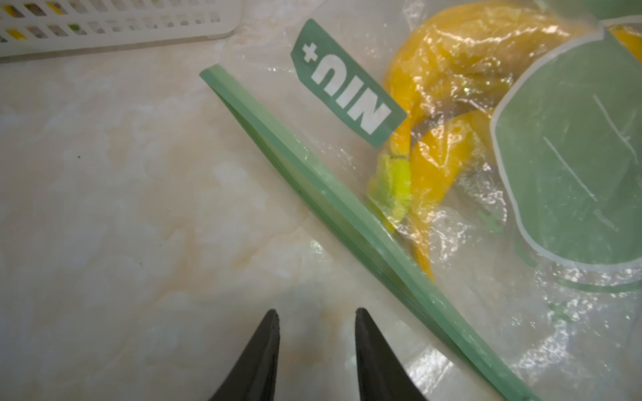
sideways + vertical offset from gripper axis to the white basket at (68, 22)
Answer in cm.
The gripper should go 15.5 cm left and 11.4 cm up.

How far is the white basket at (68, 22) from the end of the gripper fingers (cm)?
22.1 cm from the fingertips.

